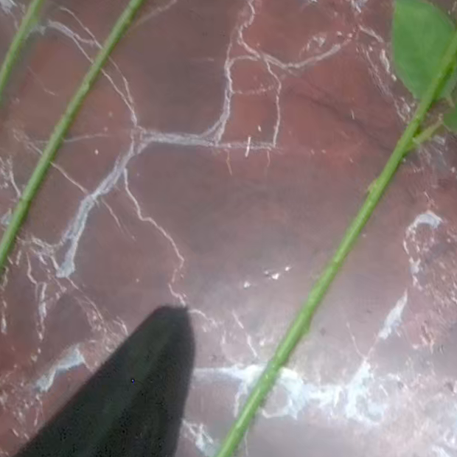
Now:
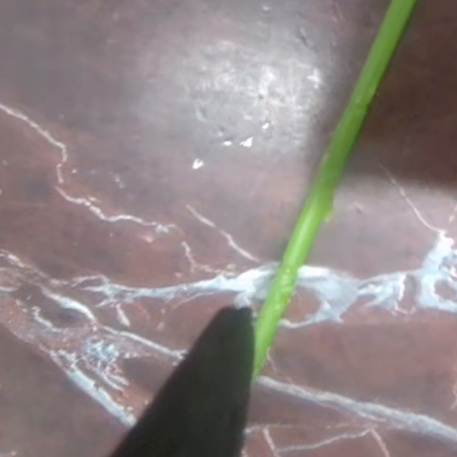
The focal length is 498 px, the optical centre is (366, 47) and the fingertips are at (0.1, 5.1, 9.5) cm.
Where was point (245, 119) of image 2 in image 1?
[278, 262]
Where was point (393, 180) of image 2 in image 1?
[344, 318]
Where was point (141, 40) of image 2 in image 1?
[242, 209]
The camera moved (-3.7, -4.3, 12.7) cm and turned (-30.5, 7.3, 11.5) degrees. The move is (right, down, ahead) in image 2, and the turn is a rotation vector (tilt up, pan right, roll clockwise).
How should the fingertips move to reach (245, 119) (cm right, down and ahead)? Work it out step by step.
Match in image 1: (278, 262)
Lens distortion: small, but non-square pixels can throw off triangulation
Depth by eye ≈ 12.2 cm
Right of the camera ≈ -3.0 cm
Down from the camera ≈ 1.6 cm
From the fingertips = (right, down, depth) − fingertips = (-3.0, 1.6, 12.2) − (0.1, 5.1, 9.5) = (-3.1, -3.5, 2.7) cm
Between the fingers? no
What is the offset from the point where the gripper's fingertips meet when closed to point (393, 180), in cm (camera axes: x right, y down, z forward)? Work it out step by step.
Match in image 1: (344, 318)
Lens distortion: small, but non-square pixels can throw off triangulation
Depth by eye ≈ 12.2 cm
Right of the camera ≈ 0.7 cm
Down from the camera ≈ 3.0 cm
From the fingertips = (right, down, depth) − fingertips = (0.7, 3.0, 12.2) − (0.1, 5.1, 9.5) = (0.6, -2.1, 2.7) cm
Between the fingers? no
